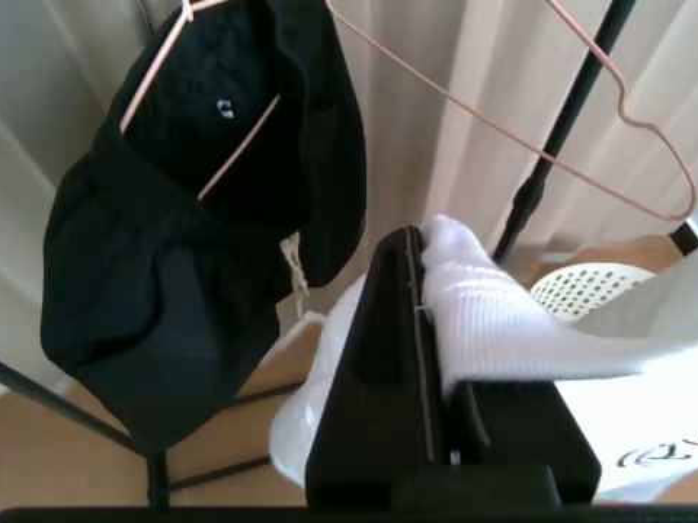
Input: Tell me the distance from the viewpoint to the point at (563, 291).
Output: 1.278 m
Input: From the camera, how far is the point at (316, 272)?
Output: 0.695 m
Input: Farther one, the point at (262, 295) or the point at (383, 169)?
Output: the point at (383, 169)
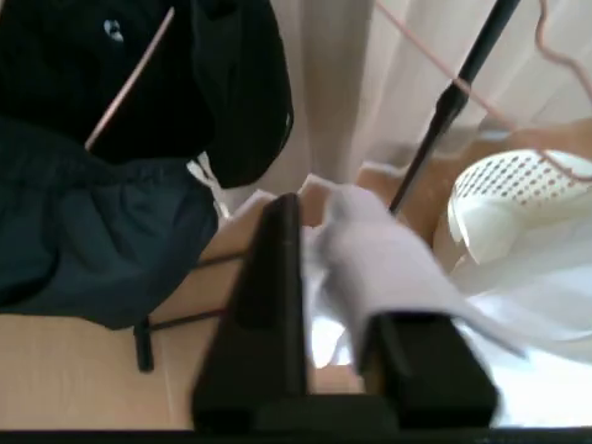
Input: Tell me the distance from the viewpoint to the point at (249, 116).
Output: 0.577 m
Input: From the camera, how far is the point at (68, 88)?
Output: 0.327 m
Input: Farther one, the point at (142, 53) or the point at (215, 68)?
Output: the point at (215, 68)
